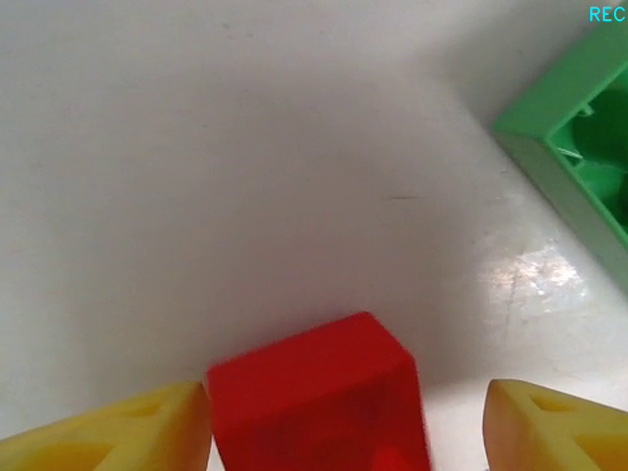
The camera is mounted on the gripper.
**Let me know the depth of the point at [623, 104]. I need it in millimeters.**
74 mm

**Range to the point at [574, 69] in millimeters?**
81 mm

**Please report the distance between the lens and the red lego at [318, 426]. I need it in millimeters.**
76 mm

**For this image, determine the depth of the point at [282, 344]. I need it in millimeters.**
97 mm

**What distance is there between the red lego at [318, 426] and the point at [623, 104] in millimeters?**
67 mm

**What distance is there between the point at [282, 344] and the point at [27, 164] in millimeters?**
55 mm

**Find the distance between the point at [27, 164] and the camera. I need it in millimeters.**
89 mm

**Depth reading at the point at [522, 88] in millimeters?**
91 mm

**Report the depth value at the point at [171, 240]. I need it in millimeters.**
95 mm

